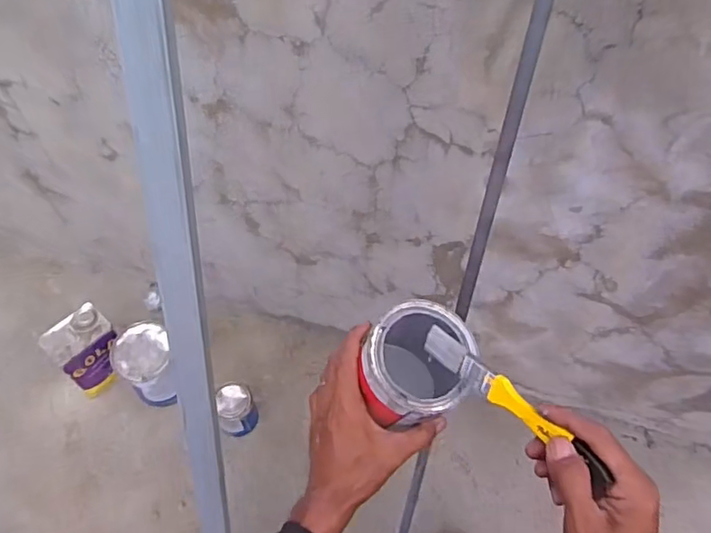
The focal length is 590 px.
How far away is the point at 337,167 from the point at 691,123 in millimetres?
554

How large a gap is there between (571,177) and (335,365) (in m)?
0.55

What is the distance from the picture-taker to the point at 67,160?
136.8 cm

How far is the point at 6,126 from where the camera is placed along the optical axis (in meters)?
1.29

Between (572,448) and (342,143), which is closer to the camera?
(572,448)

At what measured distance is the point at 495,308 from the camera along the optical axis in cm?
133.7

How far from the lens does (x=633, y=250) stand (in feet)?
3.30

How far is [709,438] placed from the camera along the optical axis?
152.5 centimetres

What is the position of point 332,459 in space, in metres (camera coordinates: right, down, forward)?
(-0.020, 0.170, 0.515)

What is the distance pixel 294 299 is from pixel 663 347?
894 mm

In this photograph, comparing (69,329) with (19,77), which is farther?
(69,329)

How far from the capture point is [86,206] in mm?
1556

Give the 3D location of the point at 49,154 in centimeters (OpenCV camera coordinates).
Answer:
(-71.0, -26.0, 136.1)

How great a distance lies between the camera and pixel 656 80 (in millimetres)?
727

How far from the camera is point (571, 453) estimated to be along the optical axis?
1.390 ft

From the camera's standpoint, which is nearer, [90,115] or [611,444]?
[611,444]

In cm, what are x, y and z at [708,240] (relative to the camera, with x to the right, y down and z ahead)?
(55.8, -4.1, 92.7)

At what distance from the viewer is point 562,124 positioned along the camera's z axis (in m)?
0.82

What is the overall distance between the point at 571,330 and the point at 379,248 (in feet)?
1.51

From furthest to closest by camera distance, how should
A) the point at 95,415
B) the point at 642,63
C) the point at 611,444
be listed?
1. the point at 95,415
2. the point at 642,63
3. the point at 611,444

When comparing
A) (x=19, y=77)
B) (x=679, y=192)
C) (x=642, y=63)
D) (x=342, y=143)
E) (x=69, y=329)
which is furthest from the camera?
(x=69, y=329)

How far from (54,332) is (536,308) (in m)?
1.13

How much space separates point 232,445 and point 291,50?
3.606 ft
